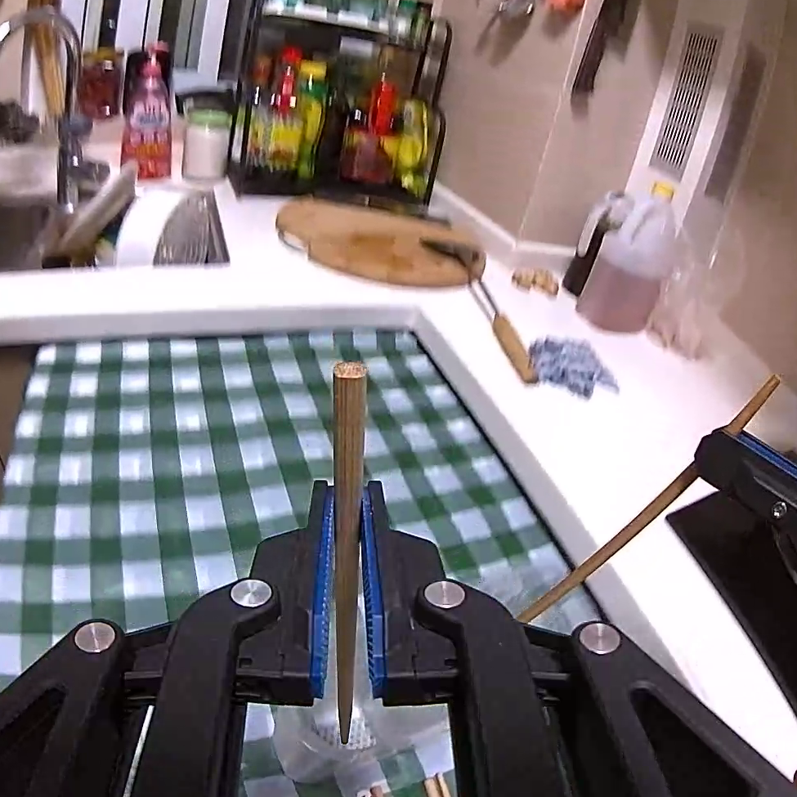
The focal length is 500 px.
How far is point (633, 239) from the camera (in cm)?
65.5
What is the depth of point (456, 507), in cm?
45.3
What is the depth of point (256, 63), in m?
0.814
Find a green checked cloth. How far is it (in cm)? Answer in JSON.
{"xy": [159, 458], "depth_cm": 43.3}
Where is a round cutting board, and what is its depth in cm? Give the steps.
Location: (373, 244)
Edge pixels: (276, 223), (483, 268)
Span in the image = sqrt((483 - 276)^2 + (268 - 223)^2) = 212 px
Actual span: about 33.3 cm
Distance = focal length * actual span / span in the image = 500 * 33.3 / 212 = 78.5 cm
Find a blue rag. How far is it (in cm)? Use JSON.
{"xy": [568, 363], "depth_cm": 55.3}
